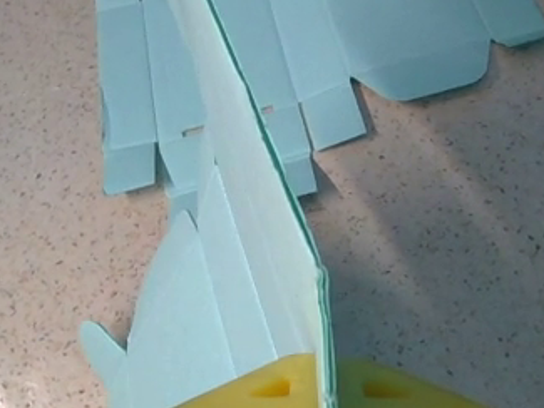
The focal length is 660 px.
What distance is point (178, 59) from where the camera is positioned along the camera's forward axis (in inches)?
19.34

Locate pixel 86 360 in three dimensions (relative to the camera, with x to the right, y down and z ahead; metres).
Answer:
(-0.107, 0.090, 0.395)

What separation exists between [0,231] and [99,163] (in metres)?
0.078

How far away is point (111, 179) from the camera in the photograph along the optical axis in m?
0.449

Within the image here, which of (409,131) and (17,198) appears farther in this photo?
(17,198)

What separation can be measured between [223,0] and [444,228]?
0.257 m

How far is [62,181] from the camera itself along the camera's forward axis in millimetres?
462

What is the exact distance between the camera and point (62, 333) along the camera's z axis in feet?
1.336

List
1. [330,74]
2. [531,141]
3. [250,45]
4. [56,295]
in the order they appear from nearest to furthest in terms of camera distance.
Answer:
1. [531,141]
2. [56,295]
3. [330,74]
4. [250,45]

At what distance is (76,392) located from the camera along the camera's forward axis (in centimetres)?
38.8

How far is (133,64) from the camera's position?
49.7cm

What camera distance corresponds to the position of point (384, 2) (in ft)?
1.527

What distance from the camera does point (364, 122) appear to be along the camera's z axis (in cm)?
42.9

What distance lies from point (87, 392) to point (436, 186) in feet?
0.767

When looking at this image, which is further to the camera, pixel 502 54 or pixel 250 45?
pixel 250 45

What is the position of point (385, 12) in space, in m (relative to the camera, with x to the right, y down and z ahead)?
(0.082, -0.139, 0.460)

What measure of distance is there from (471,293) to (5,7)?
0.452 meters
